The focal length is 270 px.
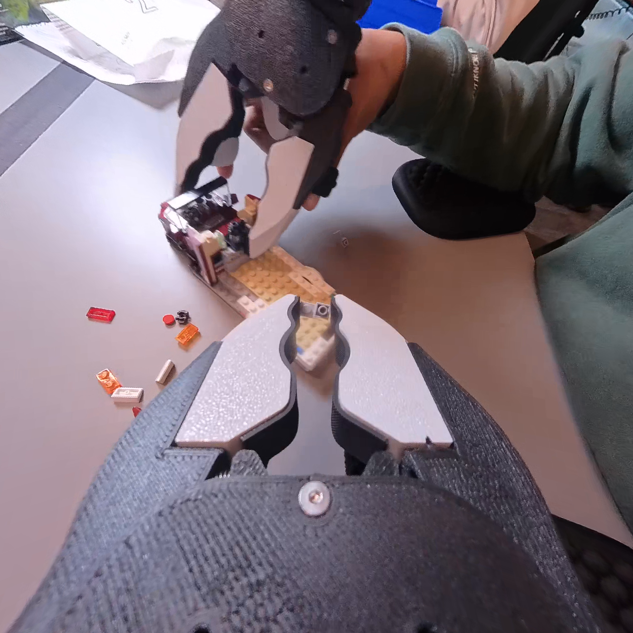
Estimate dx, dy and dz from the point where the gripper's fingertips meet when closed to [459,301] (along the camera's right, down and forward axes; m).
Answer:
(0.147, -0.006, 0.128)

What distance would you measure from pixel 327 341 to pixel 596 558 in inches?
8.65

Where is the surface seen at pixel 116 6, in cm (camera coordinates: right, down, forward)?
(-26.1, -40.4, 34.6)

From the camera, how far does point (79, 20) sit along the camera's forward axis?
12.51 inches

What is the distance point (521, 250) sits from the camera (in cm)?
32.6

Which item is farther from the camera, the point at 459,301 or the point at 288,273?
the point at 459,301

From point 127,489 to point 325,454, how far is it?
0.502 ft

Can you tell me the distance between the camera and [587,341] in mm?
232

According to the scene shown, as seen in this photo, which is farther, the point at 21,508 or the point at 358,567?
the point at 21,508

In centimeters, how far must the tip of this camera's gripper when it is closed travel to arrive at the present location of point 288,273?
9.2

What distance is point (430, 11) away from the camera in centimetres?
48.9

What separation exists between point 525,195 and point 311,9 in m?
0.33

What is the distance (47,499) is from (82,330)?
0.346 ft

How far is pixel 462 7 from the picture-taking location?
0.58 metres

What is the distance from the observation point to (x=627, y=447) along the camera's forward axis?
0.20 metres

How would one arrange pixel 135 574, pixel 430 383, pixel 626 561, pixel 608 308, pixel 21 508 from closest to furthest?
pixel 135 574 < pixel 430 383 < pixel 21 508 < pixel 626 561 < pixel 608 308

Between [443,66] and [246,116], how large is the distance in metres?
0.16

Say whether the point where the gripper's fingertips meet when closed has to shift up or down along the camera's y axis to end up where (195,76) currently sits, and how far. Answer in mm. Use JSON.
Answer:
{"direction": "up", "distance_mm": 143}

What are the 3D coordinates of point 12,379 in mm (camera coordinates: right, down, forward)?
(-199, 41, 174)

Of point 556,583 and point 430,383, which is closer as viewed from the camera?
point 556,583

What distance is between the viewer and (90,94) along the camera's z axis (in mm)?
316

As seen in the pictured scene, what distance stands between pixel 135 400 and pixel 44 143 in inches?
11.55

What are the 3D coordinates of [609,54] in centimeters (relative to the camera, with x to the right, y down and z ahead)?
(27.7, -24.8, 25.1)

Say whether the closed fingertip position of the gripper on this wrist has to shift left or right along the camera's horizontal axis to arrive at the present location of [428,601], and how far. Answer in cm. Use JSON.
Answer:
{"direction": "right", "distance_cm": 1.7}

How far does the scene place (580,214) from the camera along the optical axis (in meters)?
1.28

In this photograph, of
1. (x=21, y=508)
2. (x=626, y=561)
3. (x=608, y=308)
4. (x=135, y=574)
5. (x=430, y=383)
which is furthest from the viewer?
(x=608, y=308)

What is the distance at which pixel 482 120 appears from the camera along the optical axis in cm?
25.7
